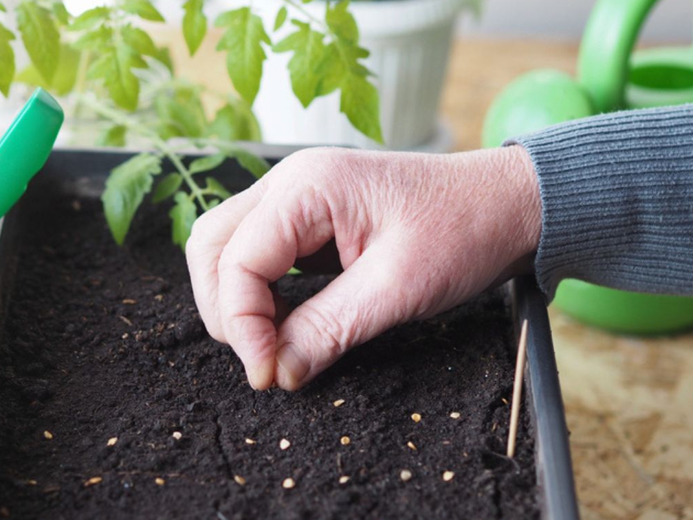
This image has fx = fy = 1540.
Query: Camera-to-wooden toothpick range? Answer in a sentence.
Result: The camera is separated from the wooden toothpick by 45.7 cm.
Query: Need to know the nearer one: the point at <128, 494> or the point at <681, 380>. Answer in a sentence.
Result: Depth-wise, of the point at <128, 494> and the point at <681, 380>, the nearer is the point at <128, 494>.
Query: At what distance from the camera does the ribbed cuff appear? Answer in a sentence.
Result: In camera coordinates, the ribbed cuff has a depth of 48.4 cm.
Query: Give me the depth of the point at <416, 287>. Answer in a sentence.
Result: The point at <416, 287> appears at a camera distance of 47.6 cm.
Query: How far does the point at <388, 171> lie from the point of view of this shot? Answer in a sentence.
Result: In this image, the depth of the point at <388, 171> is roughly 48.2 cm.
